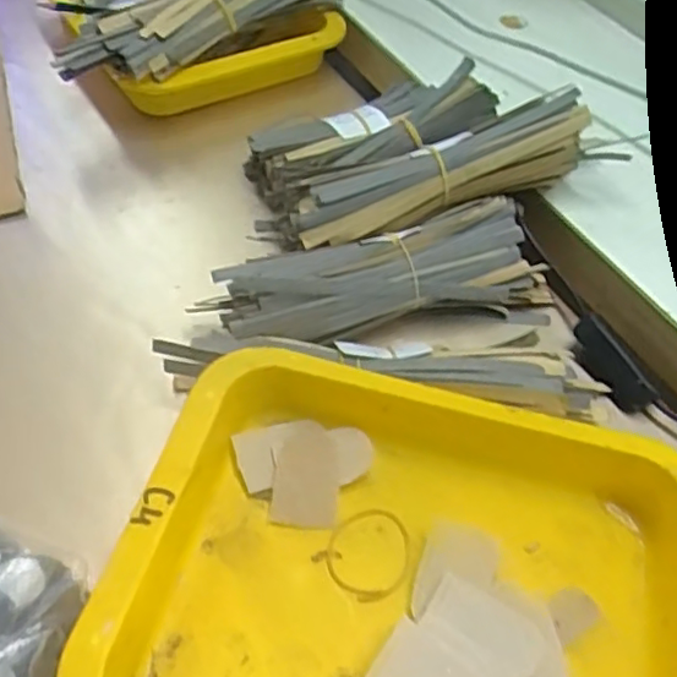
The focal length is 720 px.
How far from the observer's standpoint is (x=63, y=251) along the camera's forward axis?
468 millimetres

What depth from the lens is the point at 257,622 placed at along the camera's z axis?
1.074 ft

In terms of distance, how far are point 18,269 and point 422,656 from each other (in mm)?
342

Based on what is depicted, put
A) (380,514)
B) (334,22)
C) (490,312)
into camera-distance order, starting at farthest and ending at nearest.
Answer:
(334,22) > (490,312) > (380,514)

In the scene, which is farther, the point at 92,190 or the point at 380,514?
the point at 92,190

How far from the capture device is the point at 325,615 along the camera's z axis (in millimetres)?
331

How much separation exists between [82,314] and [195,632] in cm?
20.9

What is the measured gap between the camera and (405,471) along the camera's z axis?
0.38 meters

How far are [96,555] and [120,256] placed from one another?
205 mm

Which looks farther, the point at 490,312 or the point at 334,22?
the point at 334,22

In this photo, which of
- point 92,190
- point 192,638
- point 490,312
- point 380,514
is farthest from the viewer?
point 92,190

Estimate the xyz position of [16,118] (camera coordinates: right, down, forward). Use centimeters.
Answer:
(-24.8, -17.0, 55.7)

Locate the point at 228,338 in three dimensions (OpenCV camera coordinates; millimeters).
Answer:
(-59, 0, 390)

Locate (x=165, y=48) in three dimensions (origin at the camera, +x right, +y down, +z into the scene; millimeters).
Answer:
(-123, -206, 513)

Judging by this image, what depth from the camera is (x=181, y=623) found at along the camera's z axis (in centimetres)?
32.6

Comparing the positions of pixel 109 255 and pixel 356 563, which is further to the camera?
pixel 109 255

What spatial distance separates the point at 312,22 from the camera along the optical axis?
0.58 meters

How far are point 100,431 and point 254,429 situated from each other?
0.276 ft

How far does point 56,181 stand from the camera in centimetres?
52.2

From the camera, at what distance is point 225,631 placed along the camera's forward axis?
1.065ft

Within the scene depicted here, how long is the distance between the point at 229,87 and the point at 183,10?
0.06 metres

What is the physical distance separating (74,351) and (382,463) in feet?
0.64

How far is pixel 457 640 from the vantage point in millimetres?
307
